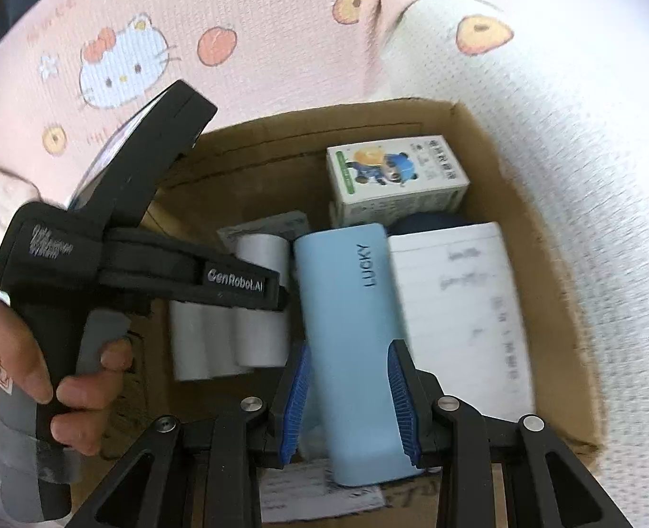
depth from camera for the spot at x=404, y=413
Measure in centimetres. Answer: ~8.3 cm
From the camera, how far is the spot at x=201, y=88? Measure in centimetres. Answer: ~38.6 cm
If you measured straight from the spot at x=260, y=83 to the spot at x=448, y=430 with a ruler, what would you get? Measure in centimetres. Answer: ~49.9 cm
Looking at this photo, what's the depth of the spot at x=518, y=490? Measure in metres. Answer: ~0.046 m
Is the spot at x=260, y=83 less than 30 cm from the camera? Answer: nope
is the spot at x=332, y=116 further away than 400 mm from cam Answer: nope
